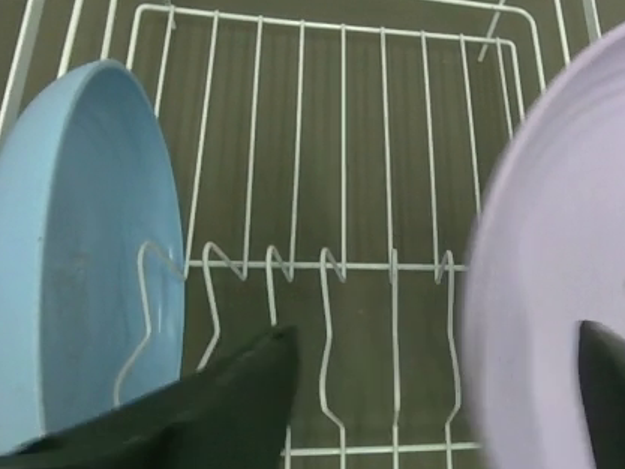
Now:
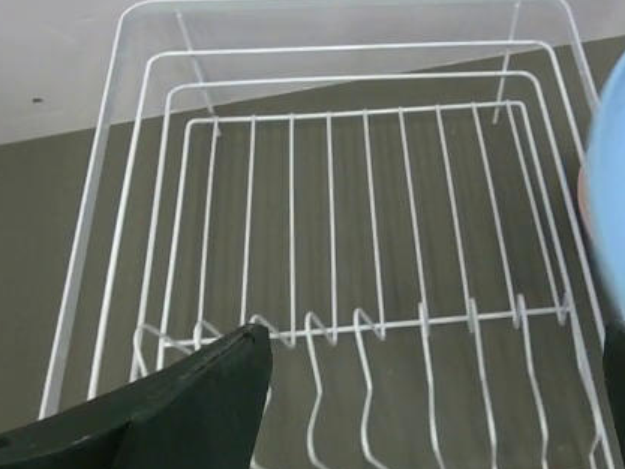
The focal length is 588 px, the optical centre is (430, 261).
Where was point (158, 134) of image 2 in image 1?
[102, 17]
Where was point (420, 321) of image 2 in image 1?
[390, 266]
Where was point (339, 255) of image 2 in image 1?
[302, 183]
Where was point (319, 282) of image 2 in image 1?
[279, 211]
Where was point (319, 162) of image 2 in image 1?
[288, 76]
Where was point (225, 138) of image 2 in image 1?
[180, 33]
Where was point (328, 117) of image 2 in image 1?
[302, 26]
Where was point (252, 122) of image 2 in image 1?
[214, 18]
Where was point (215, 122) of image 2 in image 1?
[170, 12]
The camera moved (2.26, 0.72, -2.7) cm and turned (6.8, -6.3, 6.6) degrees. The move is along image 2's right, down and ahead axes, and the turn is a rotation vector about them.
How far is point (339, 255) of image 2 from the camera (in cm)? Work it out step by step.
Same point in image 1: (302, 183)
Lens distortion: small
Corrected for the turn = (302, 183) rotated by (-6.8, 6.3, -6.6) degrees = (365, 265)
Shift in x = 365 - 339 = 26 px
Pixels from centre = 365 - 430 = -65 px
Depth = (focal length · move right - pixels from centre · move ahead) / shift = (588 · 2.26 - (-65) · (-2.7)) / 26 = (1328.88 - 175.5) / 26 = 1153.38 / 26 = 44.4 cm
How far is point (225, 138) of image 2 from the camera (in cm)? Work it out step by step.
Same point in image 1: (180, 33)
Lens distortion: small
Corrected for the turn = (180, 33) rotated by (-6.8, 6.3, -6.6) degrees = (242, 141)
Shift in x = 242 - 225 = 17 px
Pixels from centre = 242 - 430 = -188 px
Depth = (focal length · move right - pixels from centre · move ahead) / shift = (588 · 2.26 - (-188) · (-2.7)) / 17 = (1328.88 - 507.6) / 17 = 821.28 / 17 = 48.3 cm
